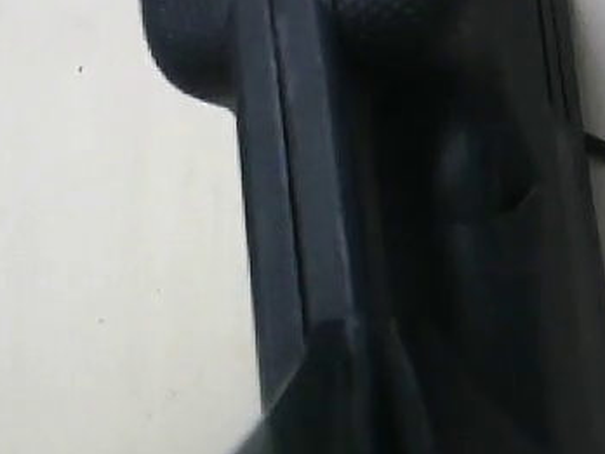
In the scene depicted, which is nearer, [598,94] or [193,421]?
[598,94]

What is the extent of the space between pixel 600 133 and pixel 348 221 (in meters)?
0.214

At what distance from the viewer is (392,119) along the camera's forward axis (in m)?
0.149

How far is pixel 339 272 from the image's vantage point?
0.422 ft

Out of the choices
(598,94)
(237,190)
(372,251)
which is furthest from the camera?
(237,190)

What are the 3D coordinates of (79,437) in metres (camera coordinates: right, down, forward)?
(-0.107, 0.102, 0.432)

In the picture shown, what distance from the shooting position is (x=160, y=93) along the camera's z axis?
41.1 cm

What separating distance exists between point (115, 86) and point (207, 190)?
0.075 meters

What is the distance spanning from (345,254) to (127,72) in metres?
0.315

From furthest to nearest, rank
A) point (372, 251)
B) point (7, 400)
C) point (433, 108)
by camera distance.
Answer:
point (7, 400) > point (433, 108) > point (372, 251)

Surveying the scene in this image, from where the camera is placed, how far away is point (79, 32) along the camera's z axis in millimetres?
435

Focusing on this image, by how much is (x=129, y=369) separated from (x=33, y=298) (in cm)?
6.8

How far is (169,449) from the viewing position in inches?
16.01

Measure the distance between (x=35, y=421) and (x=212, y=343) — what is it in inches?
4.43

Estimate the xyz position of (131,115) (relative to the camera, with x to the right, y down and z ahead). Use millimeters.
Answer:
(-82, -54, 419)

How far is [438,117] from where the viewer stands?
0.154 meters

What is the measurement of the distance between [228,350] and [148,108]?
0.398 feet

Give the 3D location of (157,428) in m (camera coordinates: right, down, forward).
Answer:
(-0.067, 0.093, 0.410)

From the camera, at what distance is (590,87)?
314 millimetres

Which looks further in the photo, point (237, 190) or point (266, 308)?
point (237, 190)

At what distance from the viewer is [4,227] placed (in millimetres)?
457

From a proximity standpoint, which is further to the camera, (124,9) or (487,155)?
(124,9)

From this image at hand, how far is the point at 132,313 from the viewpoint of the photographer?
41.7cm
